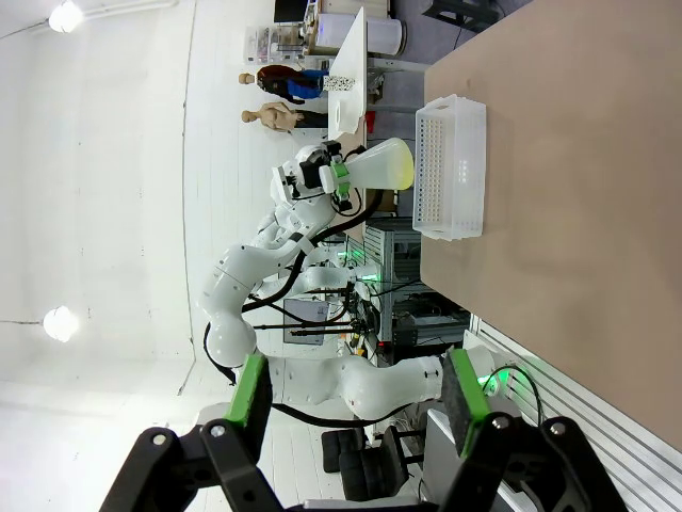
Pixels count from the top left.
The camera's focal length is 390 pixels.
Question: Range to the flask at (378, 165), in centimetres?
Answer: 69.8

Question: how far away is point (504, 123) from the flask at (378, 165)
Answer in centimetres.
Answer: 25.2

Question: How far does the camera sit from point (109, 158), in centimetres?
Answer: 435.2

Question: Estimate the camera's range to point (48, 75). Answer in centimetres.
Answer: 390.3

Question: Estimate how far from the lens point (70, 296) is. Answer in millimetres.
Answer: 4471

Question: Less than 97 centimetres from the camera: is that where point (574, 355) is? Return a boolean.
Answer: True

